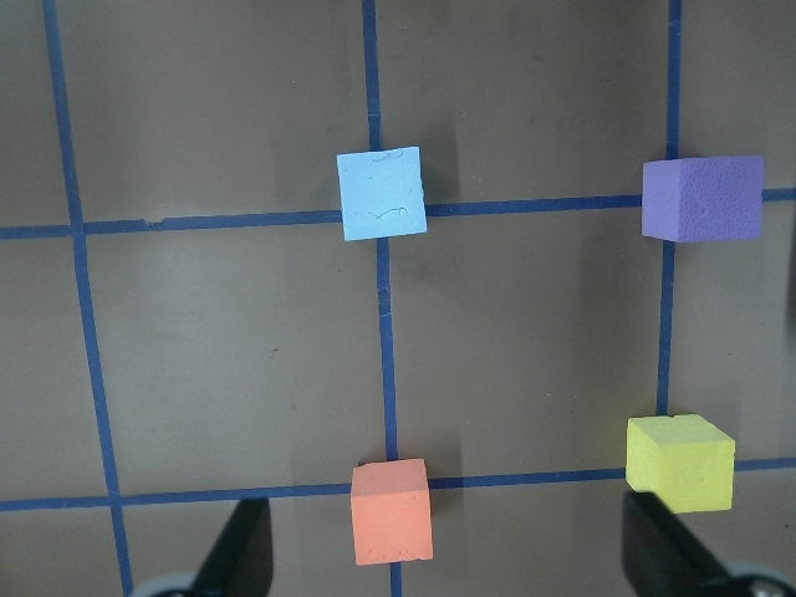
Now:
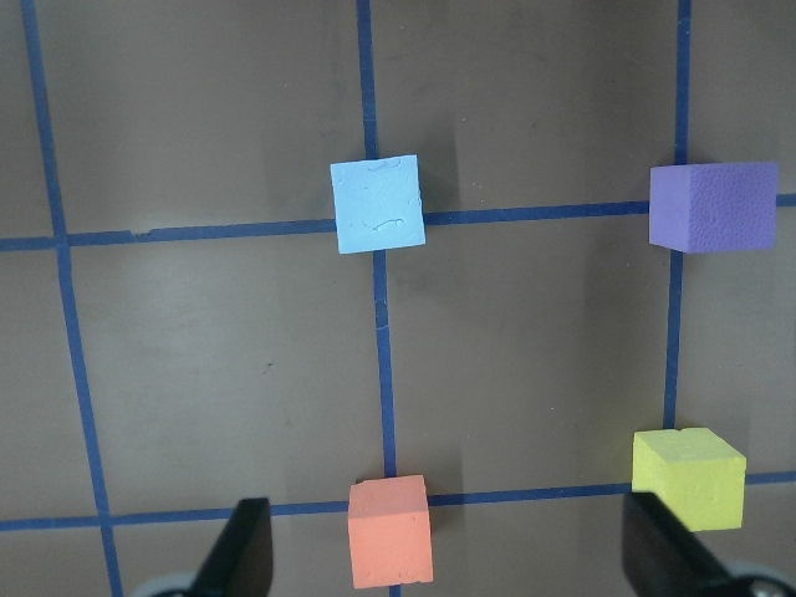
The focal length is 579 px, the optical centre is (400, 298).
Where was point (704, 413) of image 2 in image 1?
[696, 400]
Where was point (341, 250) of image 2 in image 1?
[347, 238]
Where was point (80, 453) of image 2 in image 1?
[92, 435]
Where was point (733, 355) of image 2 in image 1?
[723, 343]
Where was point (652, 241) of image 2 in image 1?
[644, 233]
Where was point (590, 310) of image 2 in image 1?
[585, 299]
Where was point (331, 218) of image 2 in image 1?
[337, 208]
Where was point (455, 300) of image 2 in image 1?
[455, 288]
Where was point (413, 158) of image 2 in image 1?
[416, 150]
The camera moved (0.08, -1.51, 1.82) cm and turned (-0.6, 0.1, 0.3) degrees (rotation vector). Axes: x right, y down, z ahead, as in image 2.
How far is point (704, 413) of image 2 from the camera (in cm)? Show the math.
In image 1: (696, 400)
Lens distortion: small
With the camera's turn undone = (696, 400) rotated by (0.6, -0.1, -0.3) degrees = (695, 392)
Disparity in y = 392 - 413 = -21 px
Pixels from centre = 392 - 298 = 94 px
Depth = (focal length · move down - pixels from centre · move ahead) / disparity = (579 · (-1.51) - 94 · 1.82) / (-21) = (-874.29 - 171.08) / (-21) = -1045.37 / (-21) = 49.8 cm
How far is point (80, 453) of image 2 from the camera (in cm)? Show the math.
In image 1: (92, 435)
Lens distortion: small
With the camera's turn undone = (92, 435) rotated by (0.6, -0.1, -0.3) degrees = (92, 430)
Disparity in y = 430 - 453 = -23 px
Pixels from centre = 430 - 298 = 132 px
Depth = (focal length · move down - pixels from centre · move ahead) / disparity = (579 · (-1.51) - 132 · 1.82) / (-23) = (-874.29 - 240.24) / (-23) = -1114.53 / (-23) = 48.5 cm
